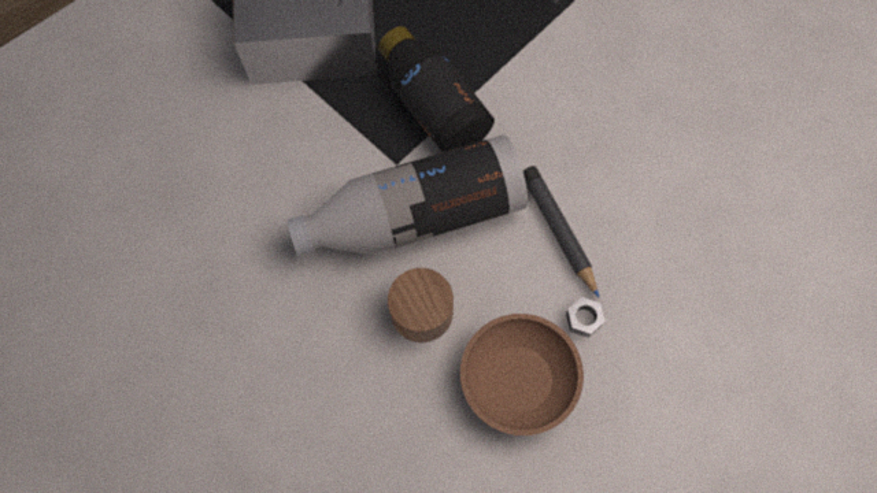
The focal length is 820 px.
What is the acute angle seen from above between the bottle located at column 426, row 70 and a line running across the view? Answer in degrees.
56 degrees

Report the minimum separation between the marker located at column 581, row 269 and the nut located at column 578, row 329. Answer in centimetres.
0.6 cm

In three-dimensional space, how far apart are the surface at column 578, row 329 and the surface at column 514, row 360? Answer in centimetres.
5.5 cm

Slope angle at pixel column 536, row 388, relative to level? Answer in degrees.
0 degrees

